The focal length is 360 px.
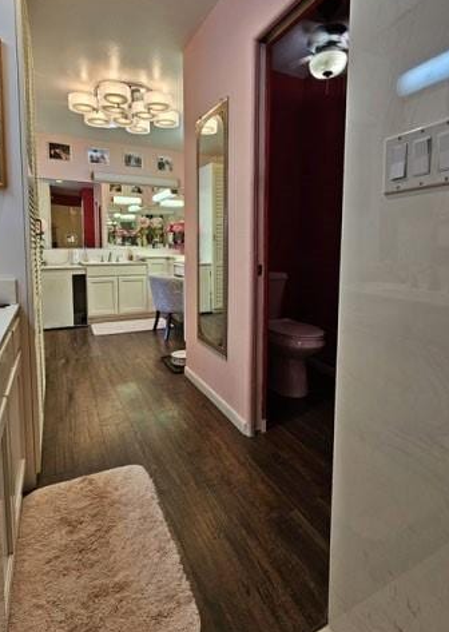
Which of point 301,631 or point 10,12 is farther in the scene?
point 10,12

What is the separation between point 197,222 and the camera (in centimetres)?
280

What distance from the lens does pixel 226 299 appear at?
2359 mm

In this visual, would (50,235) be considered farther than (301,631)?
Yes

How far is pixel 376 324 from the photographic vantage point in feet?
2.74

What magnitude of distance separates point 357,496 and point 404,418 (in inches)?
11.2

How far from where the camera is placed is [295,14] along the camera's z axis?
5.21 feet

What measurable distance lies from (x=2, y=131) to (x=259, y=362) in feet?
5.67

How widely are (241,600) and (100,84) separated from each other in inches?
145

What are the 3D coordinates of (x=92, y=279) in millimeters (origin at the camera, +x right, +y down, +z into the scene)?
(-1823, -514, 4867)

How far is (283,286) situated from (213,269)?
0.76 meters

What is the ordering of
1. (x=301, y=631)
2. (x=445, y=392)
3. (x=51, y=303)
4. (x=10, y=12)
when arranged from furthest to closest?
(x=51, y=303), (x=10, y=12), (x=301, y=631), (x=445, y=392)

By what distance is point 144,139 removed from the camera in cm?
492

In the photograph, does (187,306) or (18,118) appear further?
(187,306)

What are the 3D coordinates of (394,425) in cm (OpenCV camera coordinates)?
(37, 24, 81)

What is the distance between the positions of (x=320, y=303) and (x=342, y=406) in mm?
2459

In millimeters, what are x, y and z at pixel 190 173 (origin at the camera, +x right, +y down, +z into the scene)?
(-276, -1158, 2804)

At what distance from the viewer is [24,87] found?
5.40ft

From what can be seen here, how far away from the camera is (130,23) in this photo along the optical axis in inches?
93.0

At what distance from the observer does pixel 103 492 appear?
168cm

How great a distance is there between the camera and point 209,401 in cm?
265

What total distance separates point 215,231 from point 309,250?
4.00 feet

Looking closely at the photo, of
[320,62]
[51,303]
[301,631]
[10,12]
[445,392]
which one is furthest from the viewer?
[51,303]
